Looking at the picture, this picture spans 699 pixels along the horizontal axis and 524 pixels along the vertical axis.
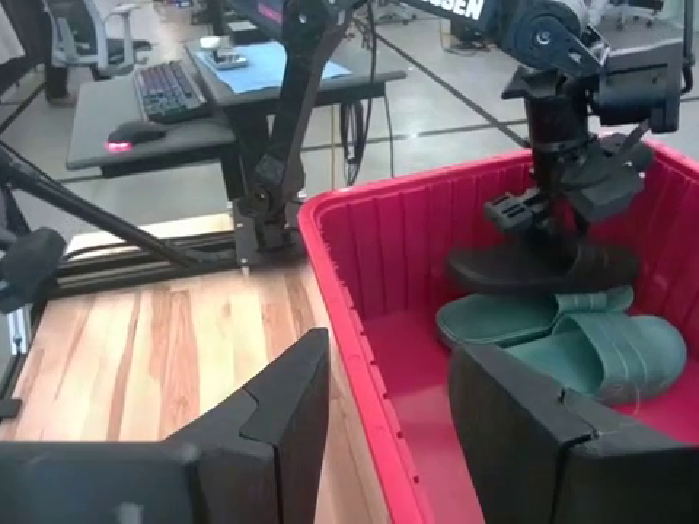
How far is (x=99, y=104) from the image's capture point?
1220 mm

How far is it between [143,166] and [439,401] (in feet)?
2.627

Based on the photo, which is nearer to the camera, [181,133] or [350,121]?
[181,133]

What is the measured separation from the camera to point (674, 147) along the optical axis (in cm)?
298.5

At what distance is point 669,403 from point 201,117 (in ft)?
3.421

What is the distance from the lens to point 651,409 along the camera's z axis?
0.514m

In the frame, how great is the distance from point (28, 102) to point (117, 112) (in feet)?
10.888

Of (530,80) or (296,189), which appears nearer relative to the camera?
(530,80)

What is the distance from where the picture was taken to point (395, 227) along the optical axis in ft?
1.905

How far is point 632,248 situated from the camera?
0.618m

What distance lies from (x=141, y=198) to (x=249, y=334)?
7.604 ft

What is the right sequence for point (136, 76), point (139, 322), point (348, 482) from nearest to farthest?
point (348, 482) < point (139, 322) < point (136, 76)

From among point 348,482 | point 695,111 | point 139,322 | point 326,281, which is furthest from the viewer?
point 695,111

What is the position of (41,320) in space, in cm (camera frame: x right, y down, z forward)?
(-45.5, 8.7, 68.4)

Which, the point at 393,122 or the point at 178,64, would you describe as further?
the point at 393,122

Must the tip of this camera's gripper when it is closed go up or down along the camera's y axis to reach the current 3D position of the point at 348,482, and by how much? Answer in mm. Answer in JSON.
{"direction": "down", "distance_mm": 208}

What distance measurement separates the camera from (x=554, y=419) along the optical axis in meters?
0.064

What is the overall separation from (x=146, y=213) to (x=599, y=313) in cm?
244.3

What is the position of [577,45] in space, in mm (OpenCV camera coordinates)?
(199, -189, 412)

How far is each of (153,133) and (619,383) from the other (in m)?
0.976

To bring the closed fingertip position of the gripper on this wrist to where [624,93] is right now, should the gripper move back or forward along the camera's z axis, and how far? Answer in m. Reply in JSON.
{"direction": "forward", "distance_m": 0.312}

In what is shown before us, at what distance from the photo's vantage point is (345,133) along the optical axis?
1.590 m

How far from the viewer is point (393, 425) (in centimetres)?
31.3

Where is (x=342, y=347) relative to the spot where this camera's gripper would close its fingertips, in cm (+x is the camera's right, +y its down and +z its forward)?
(-1.4, 4.7, 25.8)

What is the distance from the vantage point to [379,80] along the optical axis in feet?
3.662

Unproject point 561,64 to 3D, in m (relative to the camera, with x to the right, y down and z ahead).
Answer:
(0.190, -0.177, 0.424)

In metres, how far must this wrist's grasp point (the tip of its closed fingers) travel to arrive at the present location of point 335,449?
0.446
